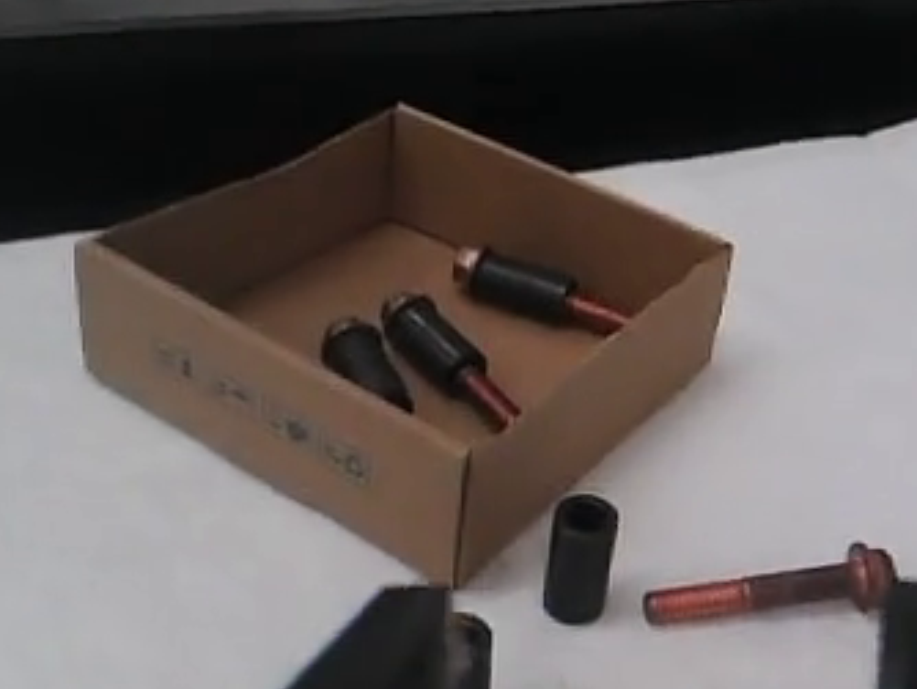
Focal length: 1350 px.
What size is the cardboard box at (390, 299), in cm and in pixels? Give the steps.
True size ≈ 15.8 cm
Endpoints: (212, 192), (624, 440)
Size in the image = √((624 − 212)² + (440 − 192)²) = 481 px
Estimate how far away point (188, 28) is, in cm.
52.3
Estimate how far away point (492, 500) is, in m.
0.37
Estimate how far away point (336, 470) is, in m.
0.38
